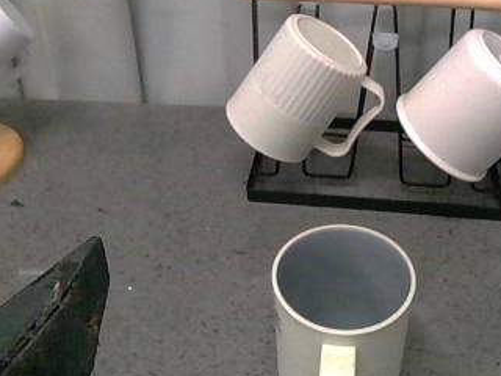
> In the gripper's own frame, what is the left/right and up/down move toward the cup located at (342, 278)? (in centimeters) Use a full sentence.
In gripper coordinates, pointing the fingers straight at the cup located at (342, 278) calls for a shift of 1.9 cm right and 22.6 cm down.
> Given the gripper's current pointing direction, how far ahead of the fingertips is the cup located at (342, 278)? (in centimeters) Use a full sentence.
The gripper's remaining advance to be level with the cup located at (342, 278) is 22.3 cm.
